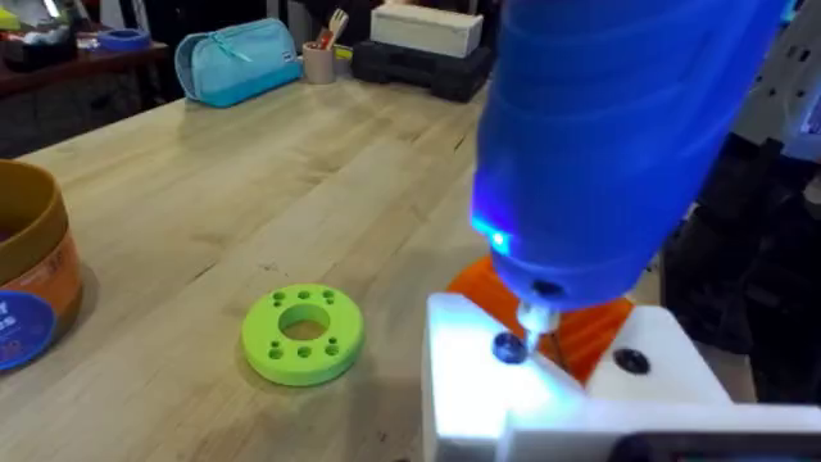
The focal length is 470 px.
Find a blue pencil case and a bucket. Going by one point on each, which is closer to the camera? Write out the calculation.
Blue pencil case: at (237, 58), depth ≈ 70.5 cm
Bucket: at (26, 289), depth ≈ 30.4 cm
Depths: 30.4 < 70.5
Closer to the camera: bucket
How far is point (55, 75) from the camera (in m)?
1.092
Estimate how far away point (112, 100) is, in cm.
252.7
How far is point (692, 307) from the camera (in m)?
0.420
